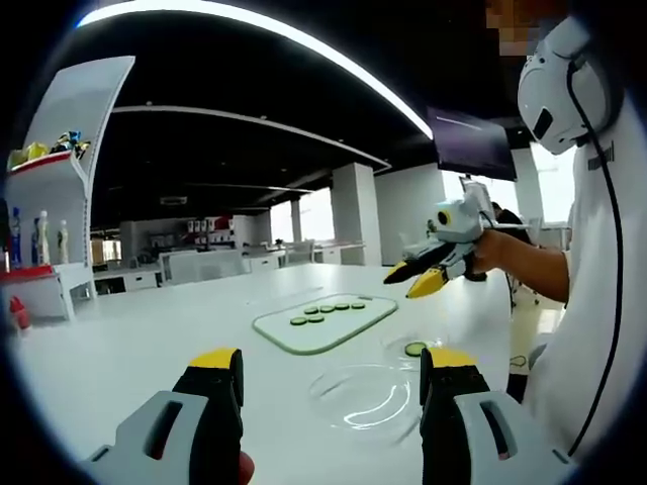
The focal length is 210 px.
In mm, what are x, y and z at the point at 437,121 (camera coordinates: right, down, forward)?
(505, -588, 794)

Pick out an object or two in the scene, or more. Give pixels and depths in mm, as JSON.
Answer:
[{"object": "pale rectangular cutting board", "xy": [326, 323], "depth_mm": 383}]

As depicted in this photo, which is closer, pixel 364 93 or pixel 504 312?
pixel 504 312

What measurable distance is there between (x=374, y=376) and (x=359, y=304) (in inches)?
10.00

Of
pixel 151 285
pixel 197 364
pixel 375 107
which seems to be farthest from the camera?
pixel 375 107

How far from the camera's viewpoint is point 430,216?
181.13 inches

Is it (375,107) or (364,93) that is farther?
(375,107)

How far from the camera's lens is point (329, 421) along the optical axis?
146 mm

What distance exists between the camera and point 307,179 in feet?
17.91

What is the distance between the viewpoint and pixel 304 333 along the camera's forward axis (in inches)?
13.53

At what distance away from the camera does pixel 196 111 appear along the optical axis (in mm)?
1919

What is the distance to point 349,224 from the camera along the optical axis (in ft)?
15.77

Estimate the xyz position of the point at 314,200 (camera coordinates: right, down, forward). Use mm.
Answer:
(-426, -1265, 5845)

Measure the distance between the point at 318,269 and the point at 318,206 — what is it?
4832 mm

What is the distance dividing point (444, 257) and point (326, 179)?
5604 mm

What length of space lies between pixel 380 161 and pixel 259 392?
16.315 feet

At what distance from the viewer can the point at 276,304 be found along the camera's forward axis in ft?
1.78

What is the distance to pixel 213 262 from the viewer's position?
107.0cm
